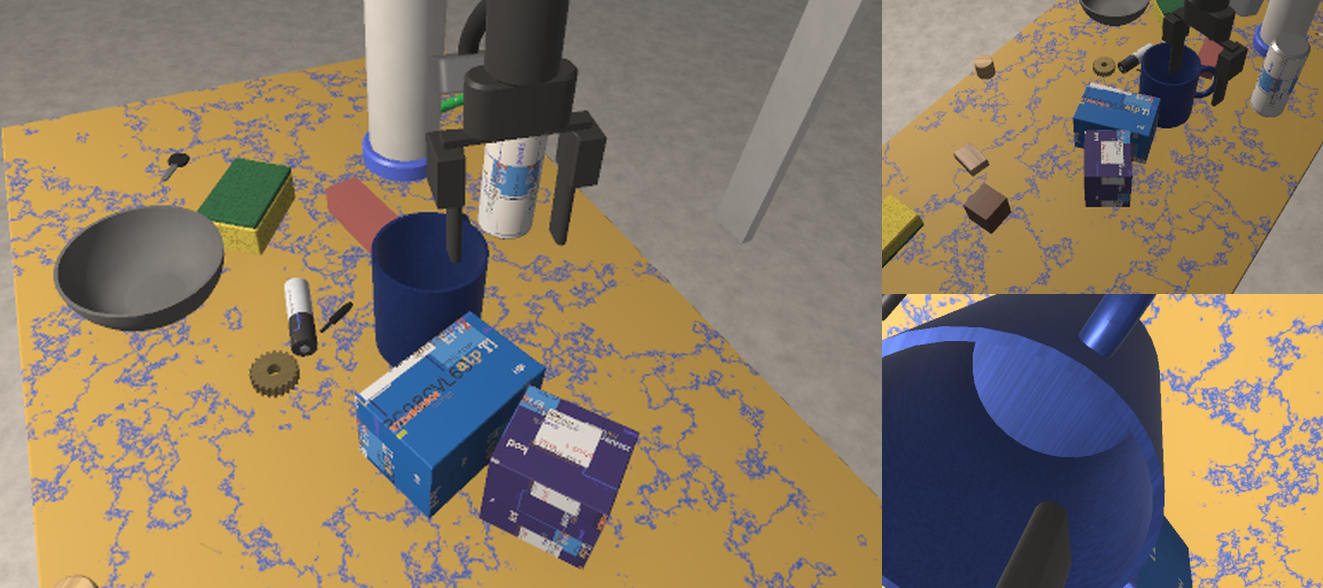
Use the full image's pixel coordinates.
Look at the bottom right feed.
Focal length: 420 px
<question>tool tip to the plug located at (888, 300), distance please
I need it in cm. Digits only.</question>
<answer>16.0</answer>
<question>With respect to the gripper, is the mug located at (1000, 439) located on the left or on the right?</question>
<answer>left</answer>
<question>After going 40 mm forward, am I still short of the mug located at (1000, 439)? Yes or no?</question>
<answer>Yes.</answer>
